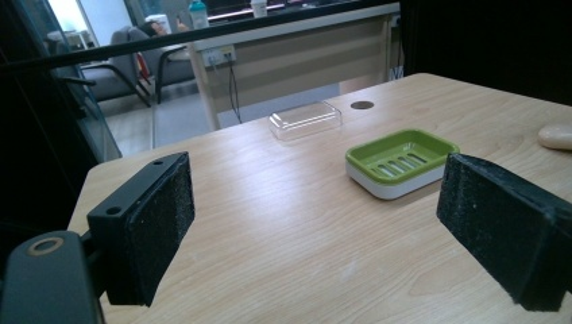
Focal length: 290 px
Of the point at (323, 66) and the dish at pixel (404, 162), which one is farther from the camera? I'd go with the point at (323, 66).
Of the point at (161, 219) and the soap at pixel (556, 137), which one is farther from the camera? I'd go with the soap at pixel (556, 137).
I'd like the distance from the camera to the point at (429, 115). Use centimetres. Roughly 53.1cm.
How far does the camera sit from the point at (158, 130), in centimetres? The point at (158, 130) sits about 236.5cm away.
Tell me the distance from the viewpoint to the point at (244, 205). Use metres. About 0.390m.
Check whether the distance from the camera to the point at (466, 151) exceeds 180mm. Yes
